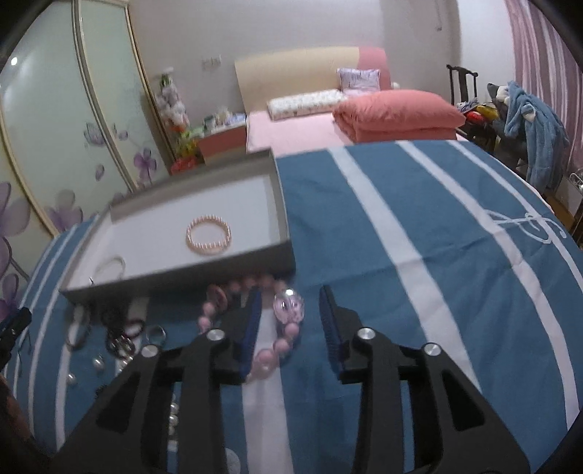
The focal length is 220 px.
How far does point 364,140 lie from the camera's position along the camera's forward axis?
101.7 centimetres

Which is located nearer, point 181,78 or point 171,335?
point 171,335

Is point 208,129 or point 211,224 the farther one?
point 208,129

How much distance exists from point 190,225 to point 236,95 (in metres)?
2.030

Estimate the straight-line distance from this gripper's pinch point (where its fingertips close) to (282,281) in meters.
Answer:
0.046

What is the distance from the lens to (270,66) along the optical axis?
61.72 inches

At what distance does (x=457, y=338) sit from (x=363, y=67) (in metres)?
2.324

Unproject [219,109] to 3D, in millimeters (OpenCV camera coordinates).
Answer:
(-680, -1225, 1807)

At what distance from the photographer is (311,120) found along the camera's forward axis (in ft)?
4.677

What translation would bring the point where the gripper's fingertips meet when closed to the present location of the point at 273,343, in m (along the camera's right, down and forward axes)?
(-0.013, 0.034, 0.008)

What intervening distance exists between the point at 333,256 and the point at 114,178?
5.282 feet

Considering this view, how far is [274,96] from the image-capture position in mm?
1755

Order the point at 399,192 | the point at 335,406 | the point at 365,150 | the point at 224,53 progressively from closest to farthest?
1. the point at 335,406
2. the point at 399,192
3. the point at 365,150
4. the point at 224,53

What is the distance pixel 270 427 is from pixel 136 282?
163mm

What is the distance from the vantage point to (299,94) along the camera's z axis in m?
1.762

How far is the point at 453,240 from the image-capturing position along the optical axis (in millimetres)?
176

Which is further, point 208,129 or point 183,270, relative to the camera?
point 208,129

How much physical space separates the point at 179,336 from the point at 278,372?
3.48 inches

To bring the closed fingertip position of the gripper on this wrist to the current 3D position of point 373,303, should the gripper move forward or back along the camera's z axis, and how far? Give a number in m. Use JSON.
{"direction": "forward", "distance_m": 0.023}

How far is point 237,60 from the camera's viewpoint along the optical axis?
1512 mm

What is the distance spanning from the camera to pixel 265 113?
1775 mm

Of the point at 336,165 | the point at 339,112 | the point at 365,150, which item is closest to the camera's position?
the point at 336,165

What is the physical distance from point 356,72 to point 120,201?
2.125 m

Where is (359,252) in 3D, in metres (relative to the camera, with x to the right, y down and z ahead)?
(0.059, 0.013, 0.189)

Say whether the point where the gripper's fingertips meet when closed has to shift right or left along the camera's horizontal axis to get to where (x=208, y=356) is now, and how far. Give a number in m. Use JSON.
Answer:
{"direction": "left", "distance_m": 0.029}

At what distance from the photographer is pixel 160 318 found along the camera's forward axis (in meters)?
0.170

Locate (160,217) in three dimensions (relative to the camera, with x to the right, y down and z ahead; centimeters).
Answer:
(-19.1, -2.9, 28.9)
